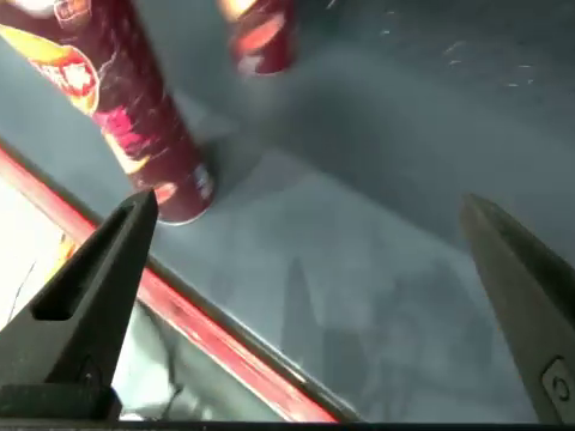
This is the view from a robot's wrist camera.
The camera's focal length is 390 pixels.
The point at (459,382) lies at roughly 26 cm from the camera.
For the point at (404,248) versus the point at (466,87), the deeper object is the point at (466,87).
Relative to the camera, the point at (429,188) sits at a depth of 34 cm.
